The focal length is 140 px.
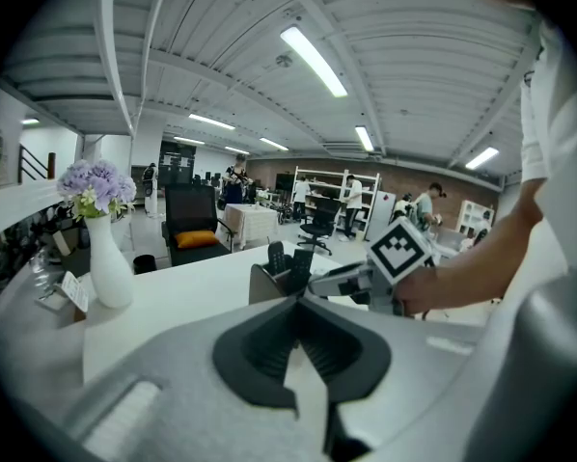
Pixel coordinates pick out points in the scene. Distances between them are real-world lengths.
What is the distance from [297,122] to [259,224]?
9.382ft

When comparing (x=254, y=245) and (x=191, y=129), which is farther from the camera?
(x=191, y=129)

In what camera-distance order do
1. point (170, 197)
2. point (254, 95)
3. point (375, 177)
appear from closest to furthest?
point (170, 197)
point (254, 95)
point (375, 177)

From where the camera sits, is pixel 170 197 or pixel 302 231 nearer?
pixel 170 197

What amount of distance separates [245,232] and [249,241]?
2.075ft

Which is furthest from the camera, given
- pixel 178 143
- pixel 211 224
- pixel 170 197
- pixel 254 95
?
pixel 178 143

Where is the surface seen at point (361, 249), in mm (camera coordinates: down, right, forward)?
(442, 1718, 3221)

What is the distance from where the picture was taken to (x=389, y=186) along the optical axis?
12.560 feet

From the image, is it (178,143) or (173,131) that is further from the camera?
(178,143)

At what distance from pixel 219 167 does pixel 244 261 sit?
602.0 centimetres

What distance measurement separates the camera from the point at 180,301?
0.28 m

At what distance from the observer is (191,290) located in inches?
12.88

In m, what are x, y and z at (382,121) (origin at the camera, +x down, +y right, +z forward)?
(-2.273, 1.941, 2.241)

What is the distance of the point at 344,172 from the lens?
4.15 m

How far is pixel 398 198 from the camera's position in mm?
3705

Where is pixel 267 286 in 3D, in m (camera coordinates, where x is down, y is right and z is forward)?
(0.108, -0.040, 0.271)

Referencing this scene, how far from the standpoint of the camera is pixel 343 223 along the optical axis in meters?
4.42

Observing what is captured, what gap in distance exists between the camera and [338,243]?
3370 mm

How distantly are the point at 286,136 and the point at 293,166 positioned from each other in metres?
1.30

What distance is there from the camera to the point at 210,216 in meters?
1.35

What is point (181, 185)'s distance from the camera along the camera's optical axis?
115.5 cm

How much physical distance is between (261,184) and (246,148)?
168.7cm

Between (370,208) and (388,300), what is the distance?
4.33m
